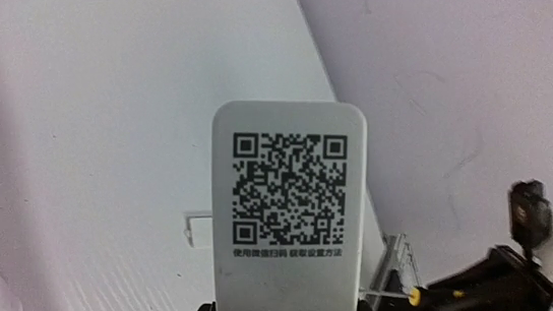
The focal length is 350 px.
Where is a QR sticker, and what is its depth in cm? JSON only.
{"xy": [288, 209], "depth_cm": 8.1}
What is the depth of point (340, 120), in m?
0.082
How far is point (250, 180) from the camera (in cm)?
8.1
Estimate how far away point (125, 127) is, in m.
0.226
